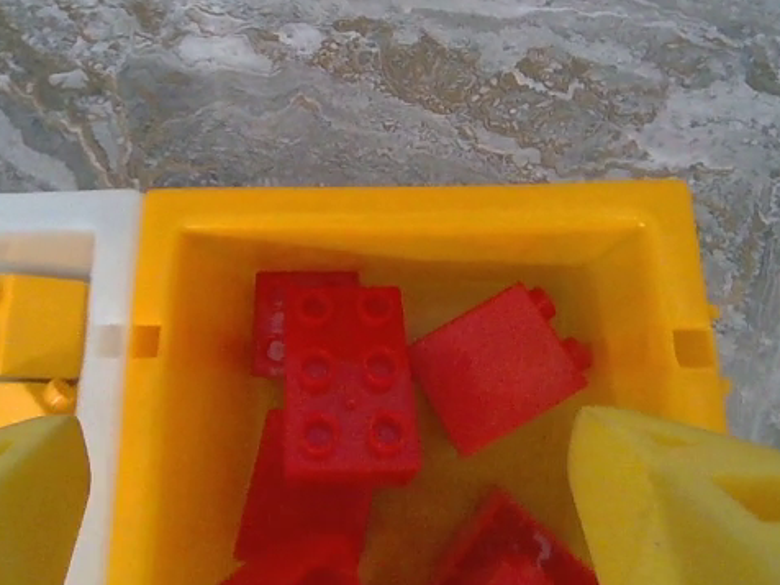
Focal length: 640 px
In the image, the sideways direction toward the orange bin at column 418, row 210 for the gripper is right.
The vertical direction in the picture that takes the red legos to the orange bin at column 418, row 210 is up.
